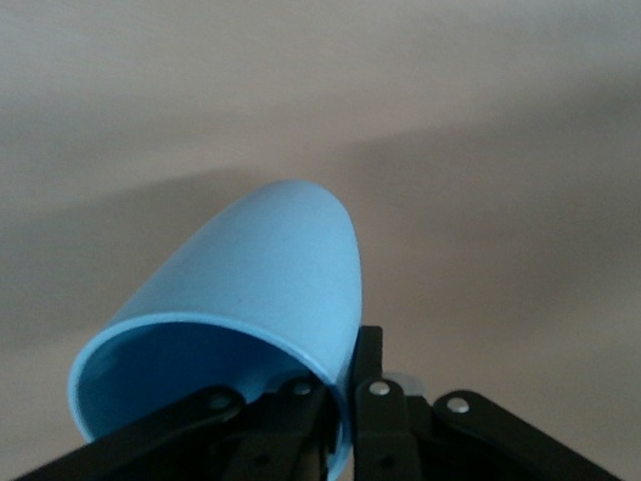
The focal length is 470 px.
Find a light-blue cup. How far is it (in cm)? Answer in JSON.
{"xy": [252, 307], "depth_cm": 11.0}
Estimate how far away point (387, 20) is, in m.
0.274
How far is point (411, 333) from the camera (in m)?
0.349
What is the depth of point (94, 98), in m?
0.259
